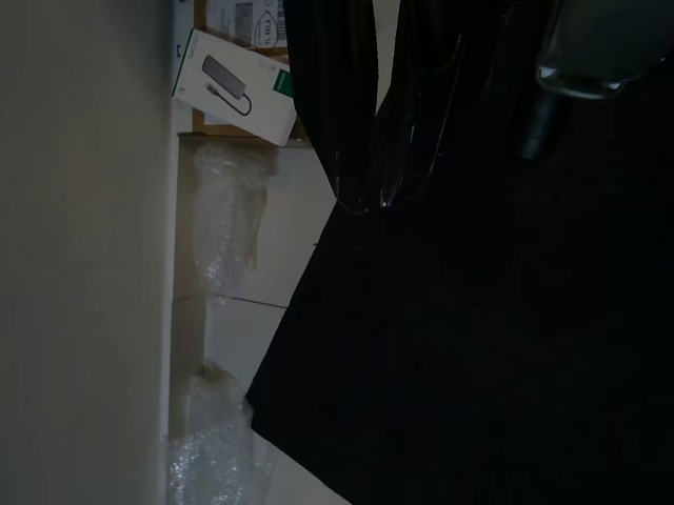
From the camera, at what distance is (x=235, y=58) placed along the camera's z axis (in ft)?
1.916

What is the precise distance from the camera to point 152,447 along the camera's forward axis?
68.6 centimetres

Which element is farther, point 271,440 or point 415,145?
point 271,440

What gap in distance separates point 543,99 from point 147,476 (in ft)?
2.733

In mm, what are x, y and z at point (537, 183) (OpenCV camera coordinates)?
(279, -108, 573)

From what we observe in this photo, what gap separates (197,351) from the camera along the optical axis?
2.479 ft

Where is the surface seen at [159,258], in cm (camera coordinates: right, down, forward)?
(-28.4, -0.5, 67.3)

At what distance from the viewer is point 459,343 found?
24.25 inches

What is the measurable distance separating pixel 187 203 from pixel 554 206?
22.49 inches

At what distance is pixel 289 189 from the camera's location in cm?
70.5

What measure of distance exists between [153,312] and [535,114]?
25.23 inches

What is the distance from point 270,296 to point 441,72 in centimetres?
66.8

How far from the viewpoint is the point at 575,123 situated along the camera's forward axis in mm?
553

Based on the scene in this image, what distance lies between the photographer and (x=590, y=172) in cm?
55.2

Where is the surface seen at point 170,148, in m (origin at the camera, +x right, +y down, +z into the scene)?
(-0.270, -0.184, 0.679)

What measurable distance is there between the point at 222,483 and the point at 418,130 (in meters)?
0.785

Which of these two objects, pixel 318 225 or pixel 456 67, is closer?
pixel 456 67

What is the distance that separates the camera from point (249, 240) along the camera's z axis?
0.718 m

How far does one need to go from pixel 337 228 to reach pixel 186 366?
365mm

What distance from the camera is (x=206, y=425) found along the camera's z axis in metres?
0.715

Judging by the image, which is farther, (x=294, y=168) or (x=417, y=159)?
(x=294, y=168)
